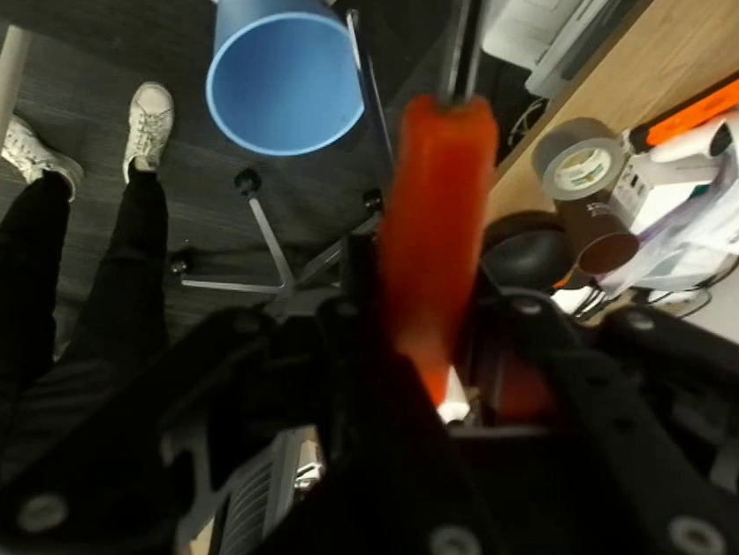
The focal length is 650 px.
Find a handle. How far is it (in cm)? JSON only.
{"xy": [438, 217], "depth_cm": 12.5}
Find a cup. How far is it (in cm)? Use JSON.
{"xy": [285, 80], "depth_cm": 40.9}
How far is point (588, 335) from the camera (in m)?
0.128
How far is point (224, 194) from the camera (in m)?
1.862
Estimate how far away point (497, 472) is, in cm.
8.7
